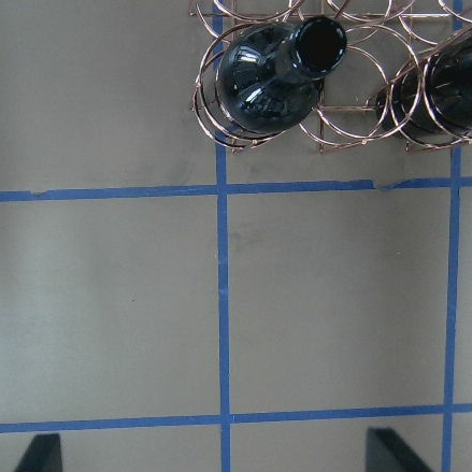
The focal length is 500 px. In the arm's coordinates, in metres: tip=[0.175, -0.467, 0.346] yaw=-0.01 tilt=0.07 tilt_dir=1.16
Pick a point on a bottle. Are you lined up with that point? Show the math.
Bottle: at (274, 67)
Spot straight below the gripper: (176, 299)
Offset right in the picture: about 0.055 m
Offset up in the picture: about 0.162 m
Picture right, in the arm's axes = (cos(yaw), sin(yaw)) = (cos(-0.01), sin(-0.01)) = (1.000, -0.010)
Picture up, in the arm's axes = (-sin(yaw), cos(yaw)) = (0.010, 1.000)
Move = offset right * picture right + offset up * picture up = 0.055 * (1.000, -0.010) + 0.162 * (0.010, 1.000) = (0.057, 0.161) m
New position = tip + move = (0.175, -0.467) + (0.057, 0.161) = (0.232, -0.306) m
Length of the move = sqrt(0.057^2 + 0.161^2) = 0.171 m
Lined up (within 0.02 m)? 0.171 >= 0.02, so no
